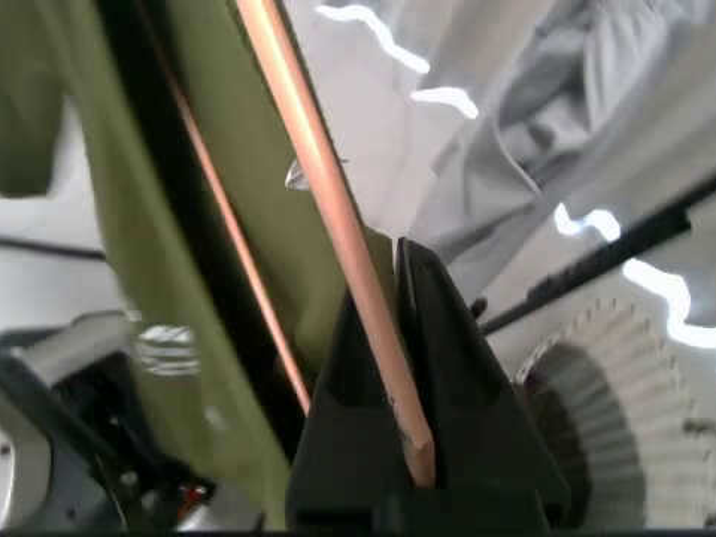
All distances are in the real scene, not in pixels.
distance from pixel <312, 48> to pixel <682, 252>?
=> 119.0 cm
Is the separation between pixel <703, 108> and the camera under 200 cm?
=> Yes
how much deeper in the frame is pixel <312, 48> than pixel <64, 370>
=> 66.7 cm
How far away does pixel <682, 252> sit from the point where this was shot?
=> 128.6 cm
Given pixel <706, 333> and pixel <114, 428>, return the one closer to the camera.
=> Pixel <114, 428>
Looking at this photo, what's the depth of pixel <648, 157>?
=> 116.6 cm
